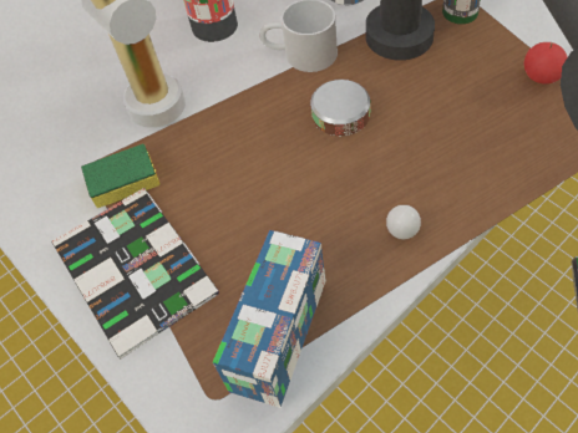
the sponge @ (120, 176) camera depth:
88 cm
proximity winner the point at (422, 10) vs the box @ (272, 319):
the box @ (272, 319)
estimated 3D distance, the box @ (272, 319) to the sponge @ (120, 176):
33 cm
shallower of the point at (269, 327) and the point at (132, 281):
the point at (269, 327)
